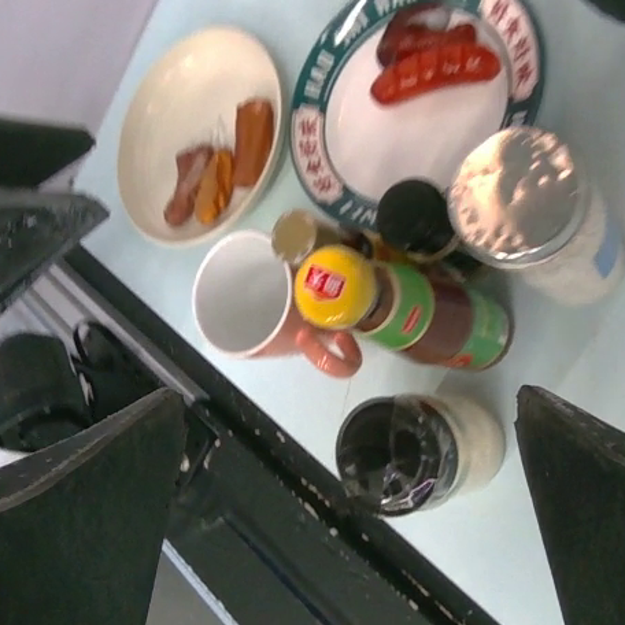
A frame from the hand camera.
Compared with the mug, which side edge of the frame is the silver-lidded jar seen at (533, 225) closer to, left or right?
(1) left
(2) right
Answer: (2) right
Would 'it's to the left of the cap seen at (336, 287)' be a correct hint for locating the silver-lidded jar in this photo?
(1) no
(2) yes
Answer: (1) no
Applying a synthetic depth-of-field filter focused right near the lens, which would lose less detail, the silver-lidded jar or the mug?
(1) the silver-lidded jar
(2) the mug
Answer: (1) the silver-lidded jar
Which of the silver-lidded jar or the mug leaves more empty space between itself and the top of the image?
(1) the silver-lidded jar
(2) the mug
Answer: (2) the mug
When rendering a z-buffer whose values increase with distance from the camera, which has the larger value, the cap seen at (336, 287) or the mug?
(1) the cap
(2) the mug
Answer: (2) the mug
